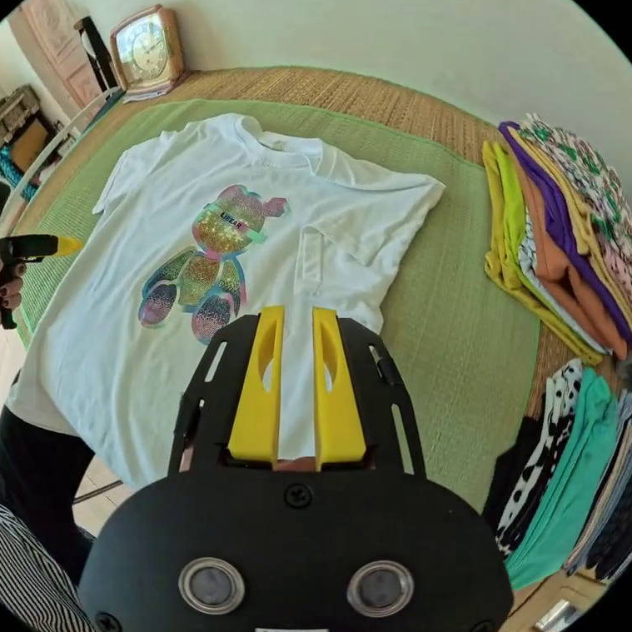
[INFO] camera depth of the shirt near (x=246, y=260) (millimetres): 280
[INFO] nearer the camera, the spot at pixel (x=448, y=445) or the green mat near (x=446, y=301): spot at pixel (x=448, y=445)
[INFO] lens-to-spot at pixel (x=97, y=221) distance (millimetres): 302
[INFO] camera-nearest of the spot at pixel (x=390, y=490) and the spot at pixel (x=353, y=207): spot at pixel (x=390, y=490)
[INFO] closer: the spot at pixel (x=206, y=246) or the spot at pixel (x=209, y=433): spot at pixel (x=209, y=433)
